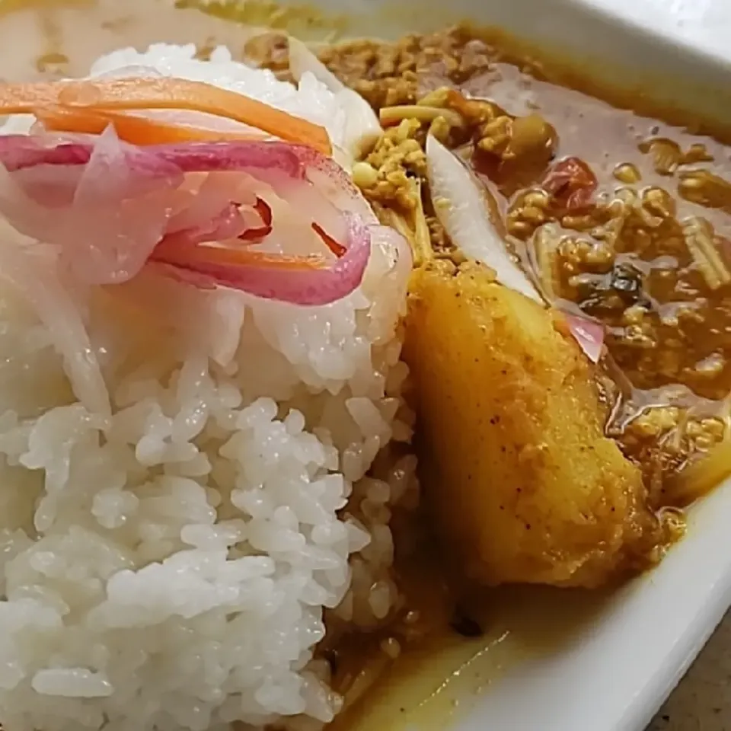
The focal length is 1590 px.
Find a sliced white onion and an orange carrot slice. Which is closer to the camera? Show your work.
Sliced white onion: pixel (486, 237), depth ≈ 24.7 cm
Orange carrot slice: pixel (133, 127), depth ≈ 20.8 cm
Comparison: 20.8 < 24.7
Closer: orange carrot slice
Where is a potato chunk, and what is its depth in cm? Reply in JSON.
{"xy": [517, 437], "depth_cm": 20.3}
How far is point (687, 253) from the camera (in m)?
0.24
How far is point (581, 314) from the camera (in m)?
0.24
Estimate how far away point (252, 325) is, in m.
0.22
